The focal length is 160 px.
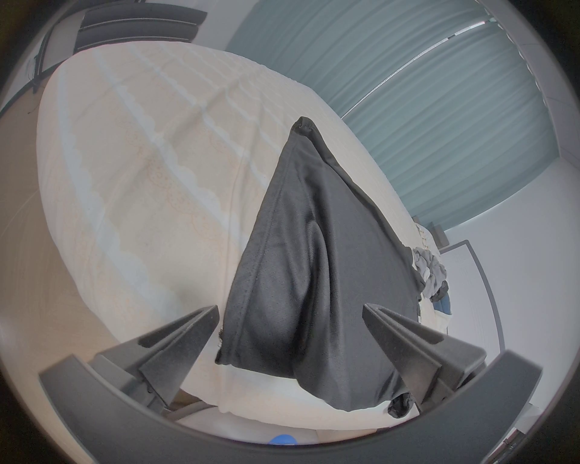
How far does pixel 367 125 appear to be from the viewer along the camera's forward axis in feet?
3.899

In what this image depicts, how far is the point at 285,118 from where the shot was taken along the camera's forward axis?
0.285m

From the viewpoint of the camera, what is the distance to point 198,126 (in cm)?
13.8

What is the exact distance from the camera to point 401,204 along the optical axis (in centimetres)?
104.8

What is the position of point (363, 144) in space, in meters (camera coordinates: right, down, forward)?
(0.726, -0.849, 1.311)

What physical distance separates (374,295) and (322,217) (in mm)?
151

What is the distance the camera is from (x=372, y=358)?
0.159 m

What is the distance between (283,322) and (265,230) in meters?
0.078

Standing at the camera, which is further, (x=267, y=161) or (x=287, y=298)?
(x=267, y=161)

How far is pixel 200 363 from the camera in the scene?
0.237 feet

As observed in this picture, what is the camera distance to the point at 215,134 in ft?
0.492

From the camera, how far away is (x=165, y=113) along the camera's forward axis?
11.4 cm

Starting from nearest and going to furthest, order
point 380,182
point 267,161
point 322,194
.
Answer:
point 267,161
point 322,194
point 380,182

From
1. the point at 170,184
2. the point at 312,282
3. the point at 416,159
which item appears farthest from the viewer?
the point at 416,159

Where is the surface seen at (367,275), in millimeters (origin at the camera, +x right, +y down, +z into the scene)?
(123, 69, 226)

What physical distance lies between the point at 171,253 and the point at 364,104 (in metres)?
1.706

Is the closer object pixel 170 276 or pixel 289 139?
pixel 170 276

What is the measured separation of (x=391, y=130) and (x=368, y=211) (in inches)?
54.98

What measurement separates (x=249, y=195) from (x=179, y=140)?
0.089 metres

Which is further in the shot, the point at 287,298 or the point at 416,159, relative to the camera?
the point at 416,159

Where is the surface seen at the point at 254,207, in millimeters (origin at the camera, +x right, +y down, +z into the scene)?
(-32, -22, 144)

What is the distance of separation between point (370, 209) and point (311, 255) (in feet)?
0.858

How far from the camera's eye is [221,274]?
10.2 cm
